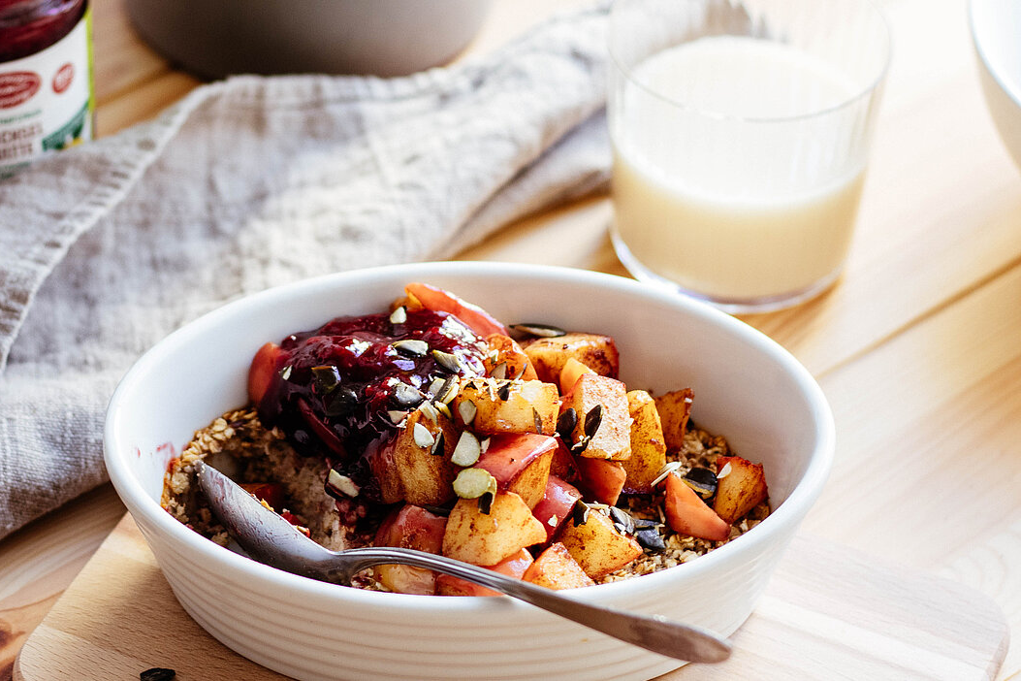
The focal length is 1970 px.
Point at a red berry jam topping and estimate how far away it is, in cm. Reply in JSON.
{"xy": [363, 382], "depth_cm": 53.0}
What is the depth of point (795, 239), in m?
0.645
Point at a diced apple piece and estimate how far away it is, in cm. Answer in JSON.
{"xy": [491, 529], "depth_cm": 49.0}
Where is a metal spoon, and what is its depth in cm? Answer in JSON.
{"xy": [344, 564], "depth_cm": 50.2}
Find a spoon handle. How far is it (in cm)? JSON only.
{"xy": [563, 606], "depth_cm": 46.1}
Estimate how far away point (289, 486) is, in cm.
54.9
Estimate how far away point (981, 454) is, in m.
0.611
